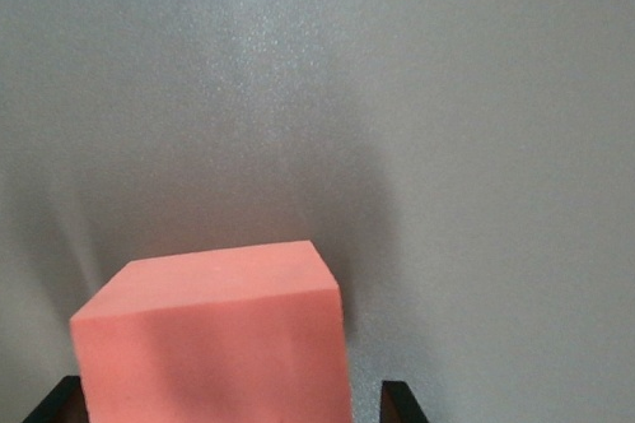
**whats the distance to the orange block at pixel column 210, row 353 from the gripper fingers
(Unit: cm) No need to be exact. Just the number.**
6

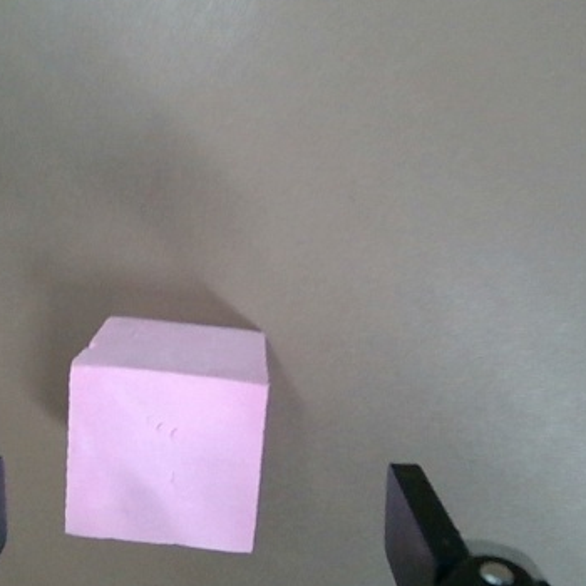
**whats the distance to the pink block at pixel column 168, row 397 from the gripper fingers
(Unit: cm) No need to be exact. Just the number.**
4

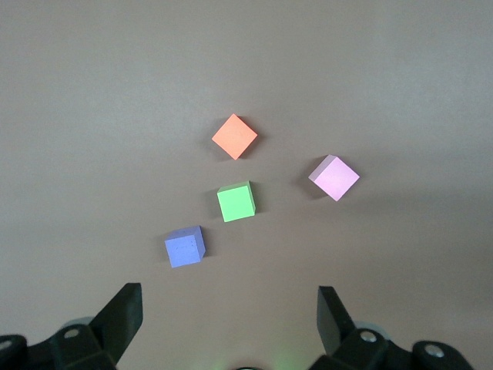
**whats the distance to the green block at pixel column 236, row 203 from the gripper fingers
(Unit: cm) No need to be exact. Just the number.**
41

